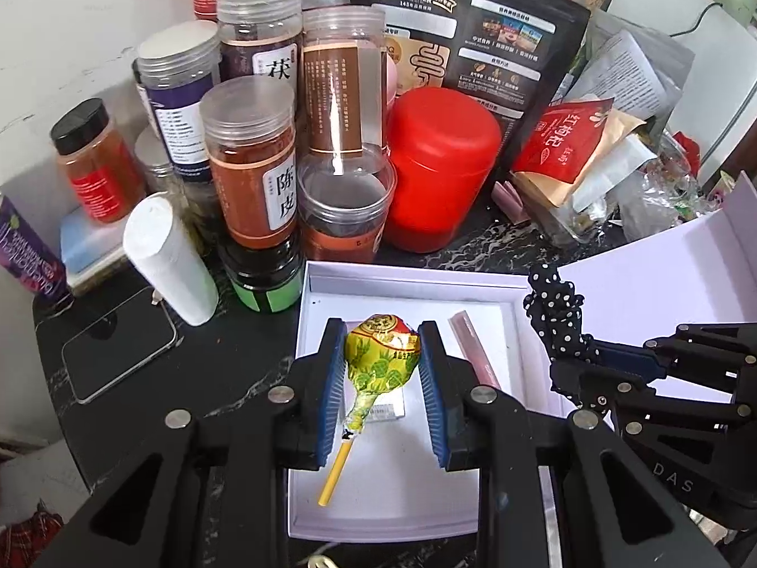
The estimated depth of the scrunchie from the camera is 0.15m.
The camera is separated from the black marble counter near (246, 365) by 0.28m.
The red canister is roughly 0.08m across.
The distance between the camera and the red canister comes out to 0.27m.
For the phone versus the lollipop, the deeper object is the phone.
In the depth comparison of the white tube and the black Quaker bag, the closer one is the white tube.
